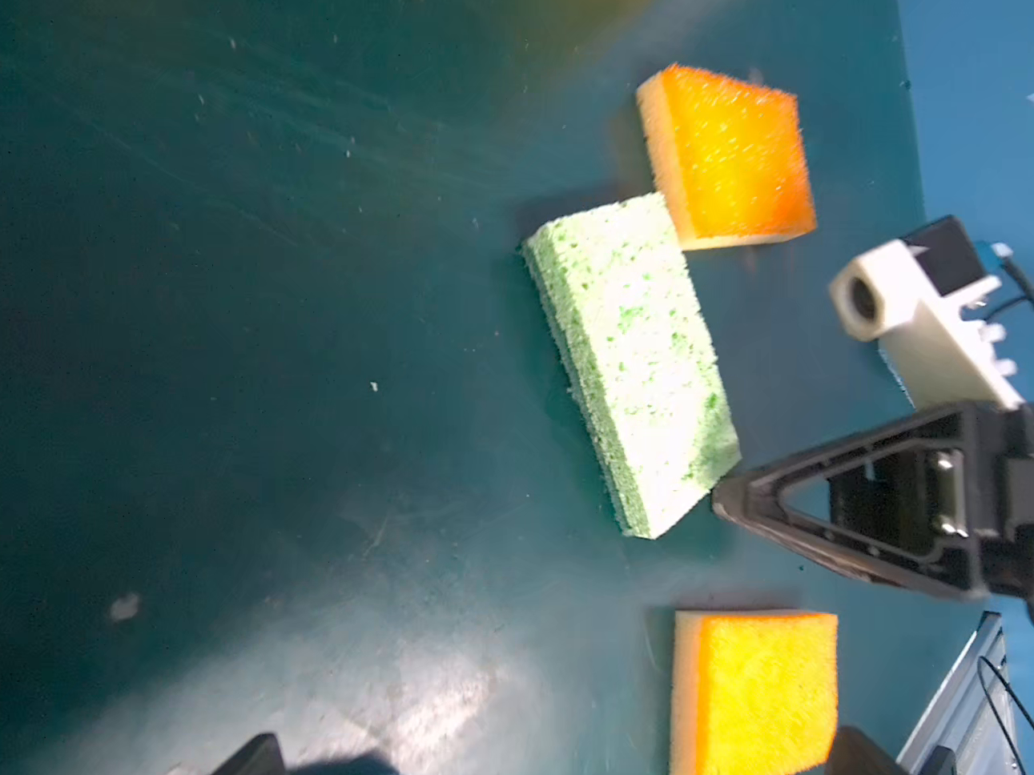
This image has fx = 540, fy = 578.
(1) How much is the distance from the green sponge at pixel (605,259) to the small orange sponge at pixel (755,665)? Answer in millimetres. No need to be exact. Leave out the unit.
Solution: 178
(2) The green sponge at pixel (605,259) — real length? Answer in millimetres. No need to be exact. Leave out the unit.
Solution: 114
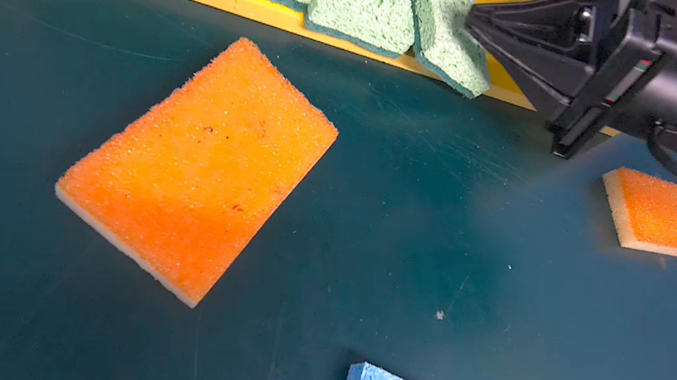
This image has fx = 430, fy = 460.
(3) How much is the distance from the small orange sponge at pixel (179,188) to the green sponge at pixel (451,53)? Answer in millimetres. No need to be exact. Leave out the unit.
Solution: 185
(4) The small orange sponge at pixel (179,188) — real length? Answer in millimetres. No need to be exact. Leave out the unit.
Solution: 109
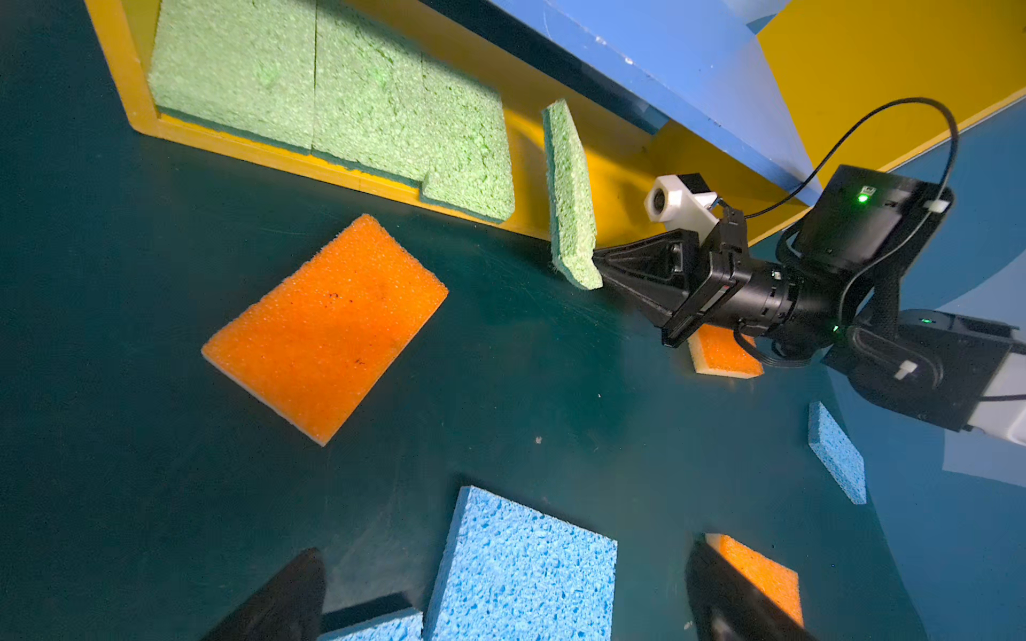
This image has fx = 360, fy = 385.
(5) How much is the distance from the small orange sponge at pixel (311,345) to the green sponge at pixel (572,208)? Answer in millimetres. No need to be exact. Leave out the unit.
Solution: 185
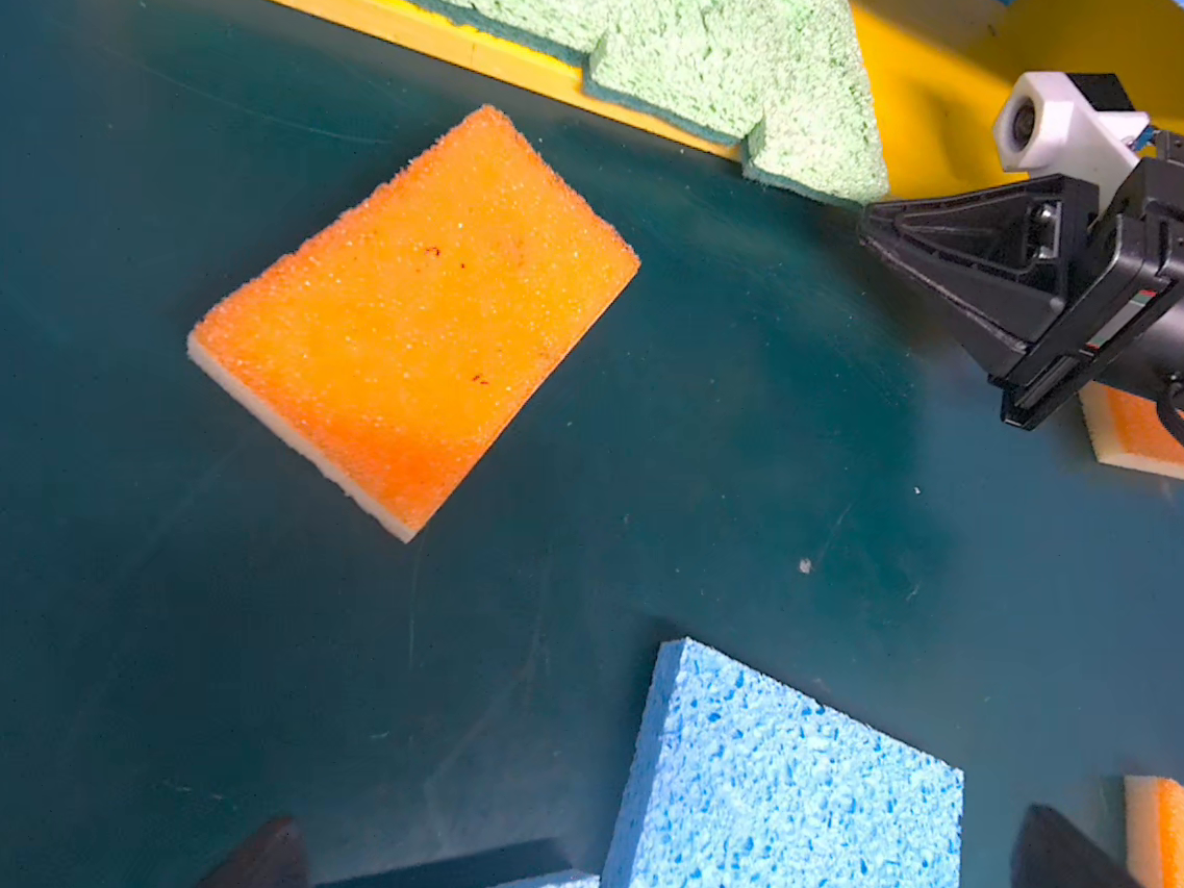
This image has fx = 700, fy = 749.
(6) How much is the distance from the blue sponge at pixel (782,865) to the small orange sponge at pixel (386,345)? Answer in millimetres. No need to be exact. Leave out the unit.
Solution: 173
